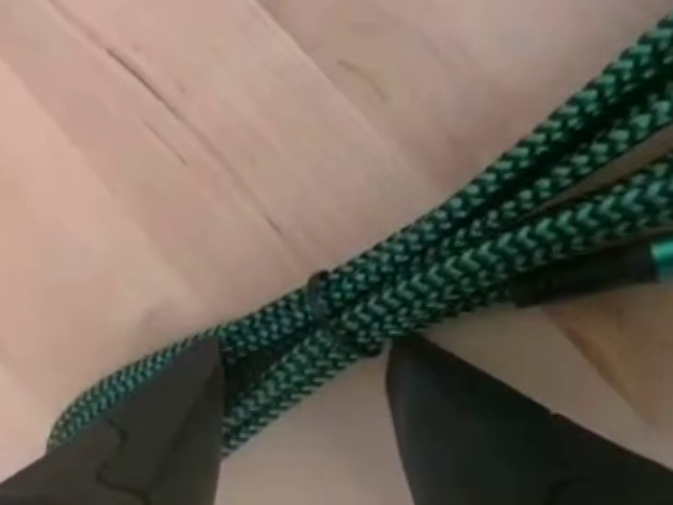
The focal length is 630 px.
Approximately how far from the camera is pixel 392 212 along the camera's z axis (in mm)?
87

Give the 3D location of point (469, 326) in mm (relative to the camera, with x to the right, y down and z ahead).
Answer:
(18, 10, 88)

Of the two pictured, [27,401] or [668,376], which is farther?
[27,401]

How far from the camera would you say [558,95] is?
80mm

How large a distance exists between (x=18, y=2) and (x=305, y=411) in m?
0.077

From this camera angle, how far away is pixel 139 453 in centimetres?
6.1

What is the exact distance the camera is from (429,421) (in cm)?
8.2

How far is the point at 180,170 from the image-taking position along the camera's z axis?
0.092 m

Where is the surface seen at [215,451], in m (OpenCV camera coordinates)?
(-0.016, 0.027, 0.083)

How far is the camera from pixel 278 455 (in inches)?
3.85

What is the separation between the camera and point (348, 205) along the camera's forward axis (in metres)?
0.088

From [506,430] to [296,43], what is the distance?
0.181ft

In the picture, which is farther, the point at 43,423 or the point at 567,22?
the point at 43,423

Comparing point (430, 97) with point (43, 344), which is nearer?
point (430, 97)

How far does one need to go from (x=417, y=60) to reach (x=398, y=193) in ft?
0.056

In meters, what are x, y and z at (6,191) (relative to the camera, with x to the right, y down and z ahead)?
(-0.055, -0.010, 0.099)

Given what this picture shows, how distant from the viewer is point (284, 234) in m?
0.090

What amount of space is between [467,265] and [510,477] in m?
0.025

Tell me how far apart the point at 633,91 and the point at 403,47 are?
27 millimetres

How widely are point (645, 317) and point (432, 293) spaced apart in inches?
1.01

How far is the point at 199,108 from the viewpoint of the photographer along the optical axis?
0.293 ft
